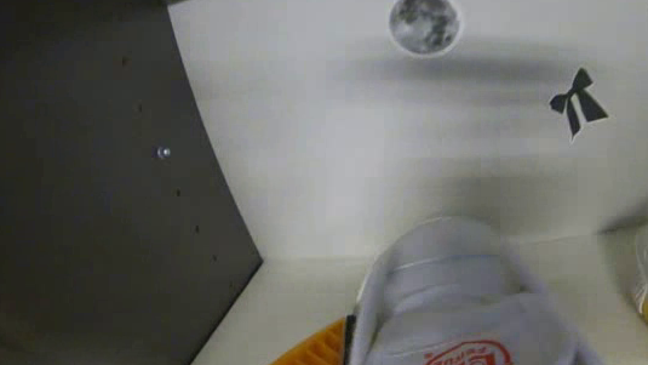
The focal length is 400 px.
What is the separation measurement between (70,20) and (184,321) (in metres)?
0.202

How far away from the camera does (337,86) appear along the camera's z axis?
0.721 ft

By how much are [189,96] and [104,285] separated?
0.144 m

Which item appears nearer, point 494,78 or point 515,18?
point 515,18

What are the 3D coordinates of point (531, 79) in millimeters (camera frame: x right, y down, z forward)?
(119, -67, 194)

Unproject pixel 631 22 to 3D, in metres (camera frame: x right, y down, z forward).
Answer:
(0.179, -0.105, 0.156)

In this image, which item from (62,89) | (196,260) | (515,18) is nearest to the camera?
(62,89)

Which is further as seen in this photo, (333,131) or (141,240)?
(333,131)

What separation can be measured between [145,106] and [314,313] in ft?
0.607

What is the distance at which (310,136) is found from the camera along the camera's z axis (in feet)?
0.798

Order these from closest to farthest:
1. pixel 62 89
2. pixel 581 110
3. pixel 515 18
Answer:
pixel 62 89
pixel 515 18
pixel 581 110

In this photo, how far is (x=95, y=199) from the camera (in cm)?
16.7

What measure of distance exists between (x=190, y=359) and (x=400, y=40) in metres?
0.254

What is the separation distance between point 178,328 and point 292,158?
0.146 meters

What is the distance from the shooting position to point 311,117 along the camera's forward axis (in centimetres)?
23.5

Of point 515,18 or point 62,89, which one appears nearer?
point 62,89

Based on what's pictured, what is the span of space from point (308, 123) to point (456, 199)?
0.116 metres

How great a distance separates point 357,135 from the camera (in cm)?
23.7

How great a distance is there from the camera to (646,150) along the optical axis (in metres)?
0.203

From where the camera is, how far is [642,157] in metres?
0.206

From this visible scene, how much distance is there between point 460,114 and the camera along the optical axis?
0.708 ft

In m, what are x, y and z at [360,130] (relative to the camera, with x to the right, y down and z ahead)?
(0.022, -0.036, 0.234)

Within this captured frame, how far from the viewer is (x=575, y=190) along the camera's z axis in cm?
23.3
